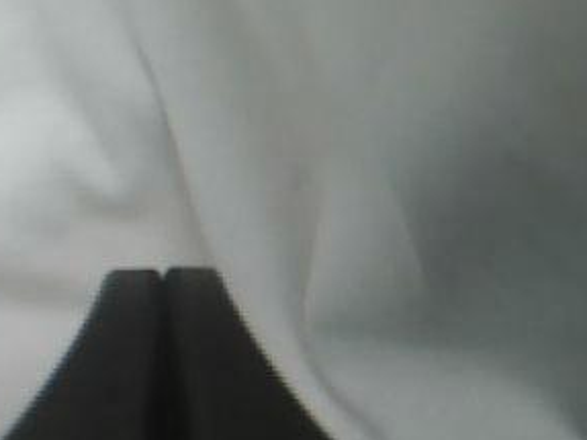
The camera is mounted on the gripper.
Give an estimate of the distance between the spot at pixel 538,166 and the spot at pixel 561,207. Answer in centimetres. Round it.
Close to 1 cm.
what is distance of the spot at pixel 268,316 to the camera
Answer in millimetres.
About 218 mm from the camera.
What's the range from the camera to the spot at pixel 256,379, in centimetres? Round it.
About 9 cm from the camera.
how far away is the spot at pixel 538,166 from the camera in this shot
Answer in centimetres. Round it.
I'd estimate 23 cm.
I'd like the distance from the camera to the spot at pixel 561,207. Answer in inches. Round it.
Approximately 9 in.
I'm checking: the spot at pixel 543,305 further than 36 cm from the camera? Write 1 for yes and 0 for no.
0
